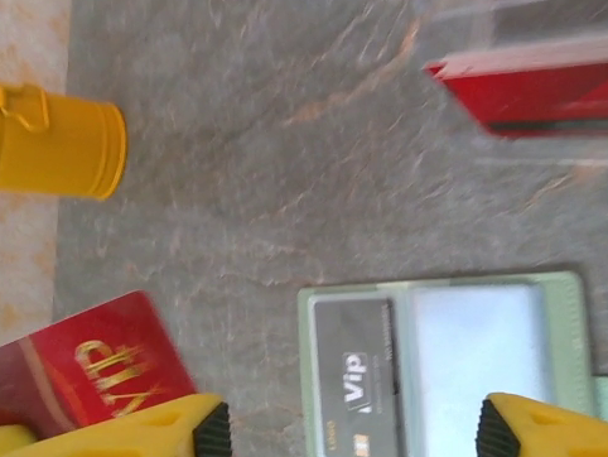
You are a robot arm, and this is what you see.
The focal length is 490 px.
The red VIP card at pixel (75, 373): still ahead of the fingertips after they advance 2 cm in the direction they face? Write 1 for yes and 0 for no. 1
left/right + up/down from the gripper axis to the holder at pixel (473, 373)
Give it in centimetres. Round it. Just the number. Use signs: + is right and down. [5, 8]
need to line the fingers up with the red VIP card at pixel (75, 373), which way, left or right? left
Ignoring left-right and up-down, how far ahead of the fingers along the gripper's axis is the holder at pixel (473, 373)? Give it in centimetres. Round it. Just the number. 10
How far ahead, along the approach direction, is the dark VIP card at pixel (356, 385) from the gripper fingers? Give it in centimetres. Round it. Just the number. 13
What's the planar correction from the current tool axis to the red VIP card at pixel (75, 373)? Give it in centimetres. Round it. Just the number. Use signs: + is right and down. [-8, 3]
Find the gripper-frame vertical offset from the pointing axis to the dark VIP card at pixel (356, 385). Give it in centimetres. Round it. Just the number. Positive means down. 11
